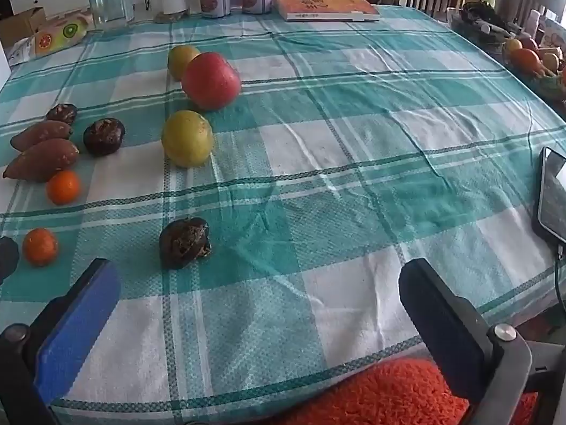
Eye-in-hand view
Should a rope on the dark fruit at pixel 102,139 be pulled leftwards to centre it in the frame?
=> no
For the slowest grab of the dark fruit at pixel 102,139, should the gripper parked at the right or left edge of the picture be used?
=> right
